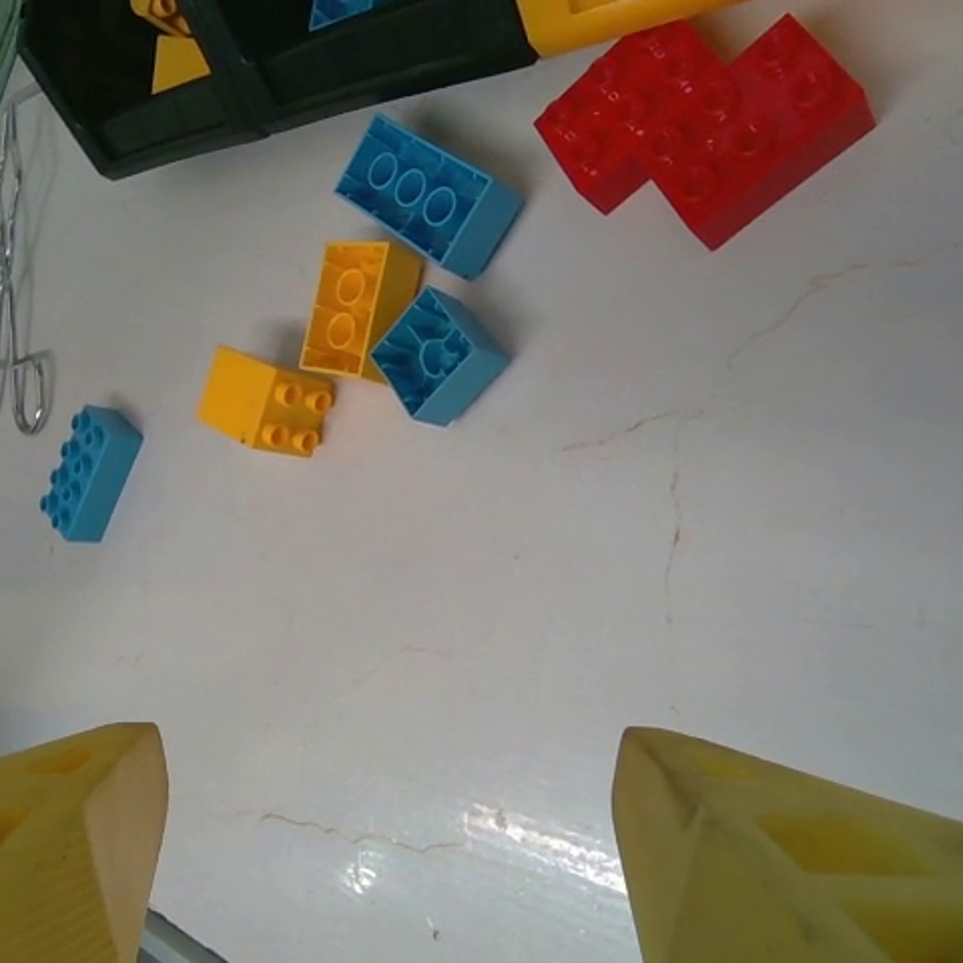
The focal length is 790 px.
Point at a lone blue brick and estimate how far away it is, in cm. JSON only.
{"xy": [91, 472], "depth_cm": 38.8}
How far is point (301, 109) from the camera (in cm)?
29.2
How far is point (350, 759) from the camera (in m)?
0.29
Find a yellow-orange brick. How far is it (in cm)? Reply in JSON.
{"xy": [360, 305], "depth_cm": 28.2}
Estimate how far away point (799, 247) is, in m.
0.21
